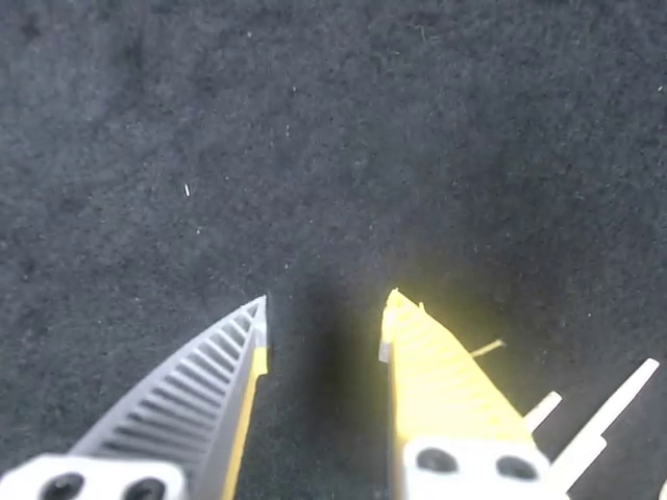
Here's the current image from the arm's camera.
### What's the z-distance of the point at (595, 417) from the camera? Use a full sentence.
In camera coordinates, the point at (595, 417) has a depth of 6.9 inches.

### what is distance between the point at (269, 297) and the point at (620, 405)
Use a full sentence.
In the real scene, the point at (269, 297) and the point at (620, 405) are separated by 5.4 inches, point to point.

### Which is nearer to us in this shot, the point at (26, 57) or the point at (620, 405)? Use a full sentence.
Looking at the point at (26, 57) and the point at (620, 405), the camera sits closer to the point at (26, 57).

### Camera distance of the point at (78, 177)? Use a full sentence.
From where the picture was taken, the point at (78, 177) is about 5.4 inches away.

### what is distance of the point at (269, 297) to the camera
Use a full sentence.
The camera is separated from the point at (269, 297) by 5.9 inches.

